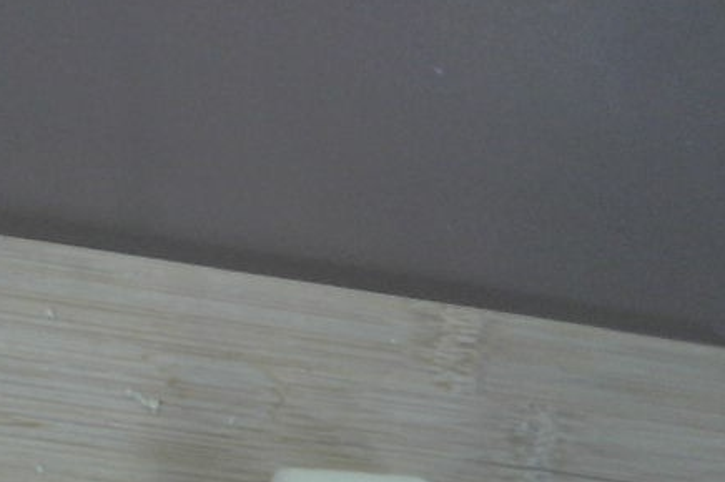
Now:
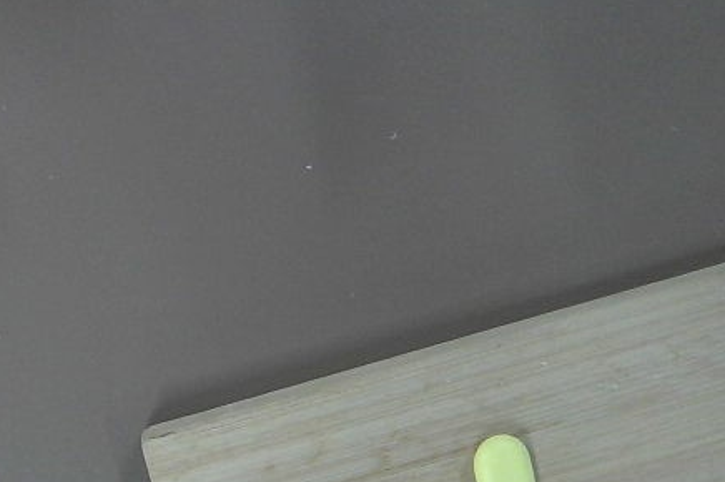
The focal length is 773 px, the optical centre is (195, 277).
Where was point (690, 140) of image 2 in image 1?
[460, 95]
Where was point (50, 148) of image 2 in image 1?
out of view
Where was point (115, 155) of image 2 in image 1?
out of view
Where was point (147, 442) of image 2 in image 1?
out of view
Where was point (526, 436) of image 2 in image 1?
out of view
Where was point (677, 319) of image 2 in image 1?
[305, 341]
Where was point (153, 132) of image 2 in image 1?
out of view
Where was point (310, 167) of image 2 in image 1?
out of view
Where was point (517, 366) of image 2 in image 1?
[3, 299]
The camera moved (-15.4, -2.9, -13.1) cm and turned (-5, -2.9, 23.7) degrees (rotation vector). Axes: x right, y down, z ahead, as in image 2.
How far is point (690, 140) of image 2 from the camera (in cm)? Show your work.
Match in image 1: (460, 95)
Lens distortion: small
Corrected for the turn = (460, 95) rotated by (5, 2.9, -23.7) degrees = (397, -85)
Parallax in x = 397 - 690 = -293 px
Pixels from centre = 397 - 195 = 202 px
Depth = (focal length * move right - pixels from centre * move ahead) / parallax = (773 * (-15.4) - 202 * (-13.1)) / (-293) = (-11904.2 - (-2646.2)) / (-293) = -9258 / (-293) = 31.6 cm
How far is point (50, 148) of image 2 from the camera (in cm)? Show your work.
Match in image 1: out of view, so can't triangulate
Estimated depth ~ 30.4 cm
